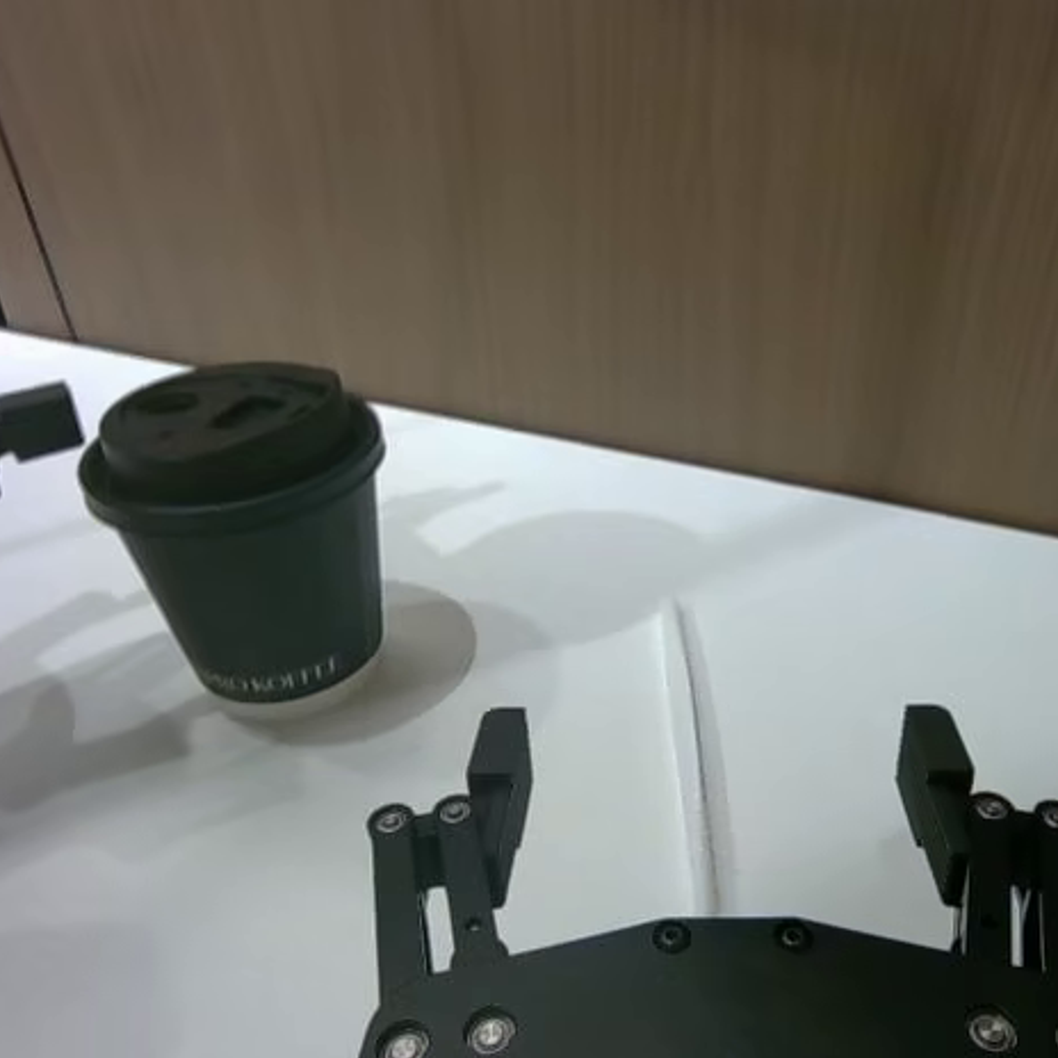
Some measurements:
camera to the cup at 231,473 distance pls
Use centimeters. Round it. Its depth is about 25 cm.
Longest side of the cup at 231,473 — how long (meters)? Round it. 0.11 m.
